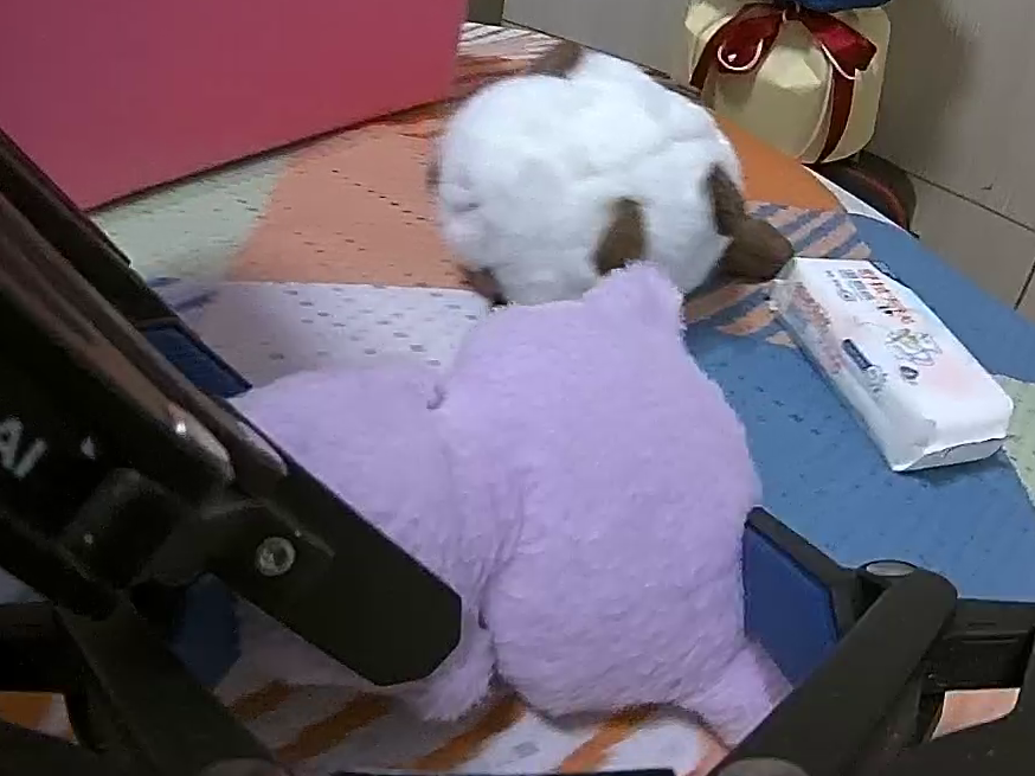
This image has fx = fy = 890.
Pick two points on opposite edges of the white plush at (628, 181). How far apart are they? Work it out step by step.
True size: about 7.9 cm
Opposite edges: (462, 273), (722, 130)
Size in pixels = sqrt((722 - 462)^2 + (273 - 130)^2) = 297 px
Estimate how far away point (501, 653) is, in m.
0.127
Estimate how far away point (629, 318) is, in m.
0.149
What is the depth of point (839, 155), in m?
0.742
